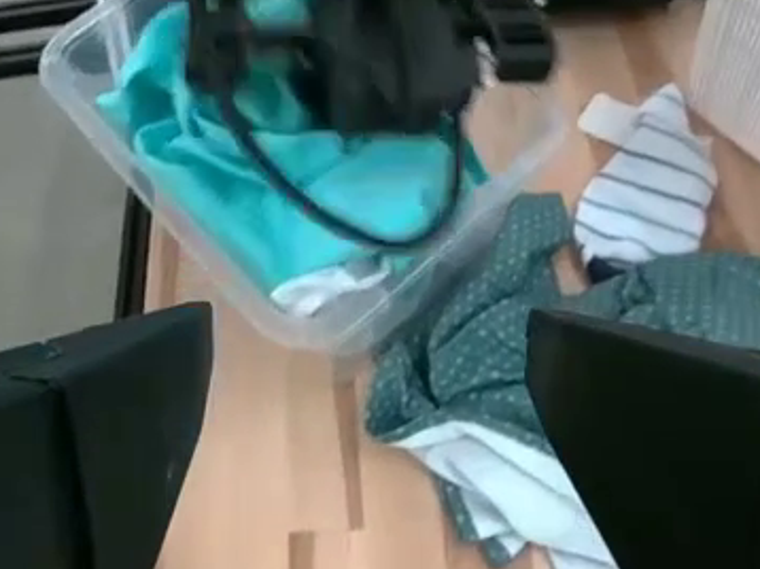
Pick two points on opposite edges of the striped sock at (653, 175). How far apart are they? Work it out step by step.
Actual span ≈ 7.6 cm
Opposite edges: (595, 175), (716, 175)
Apparent span = 716 - 595 = 121 px
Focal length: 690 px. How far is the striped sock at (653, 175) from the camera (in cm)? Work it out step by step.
Distance = focal length × actual span / apparent span = 690 × 7.6 / 121 = 43.3 cm
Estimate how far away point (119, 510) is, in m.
0.074
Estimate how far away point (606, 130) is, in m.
0.495
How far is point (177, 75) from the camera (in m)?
0.349
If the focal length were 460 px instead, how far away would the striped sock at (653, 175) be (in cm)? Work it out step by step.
Distance = focal length × actual span / apparent span = 460 × 7.6 / 121 = 28.9 cm
